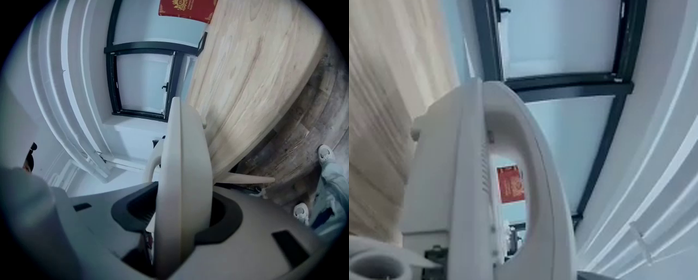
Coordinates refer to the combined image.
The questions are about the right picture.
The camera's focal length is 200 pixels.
How far apart are the spot at pixel (388, 156) and the spot at pixel (413, 88) in real space, point to point? -> About 13.4cm.
Which is nearer to the camera, would you say: the spot at pixel (359, 83) or the spot at pixel (477, 20)? -> The spot at pixel (359, 83).
The spot at pixel (582, 210) — depth? -> About 198.8cm.
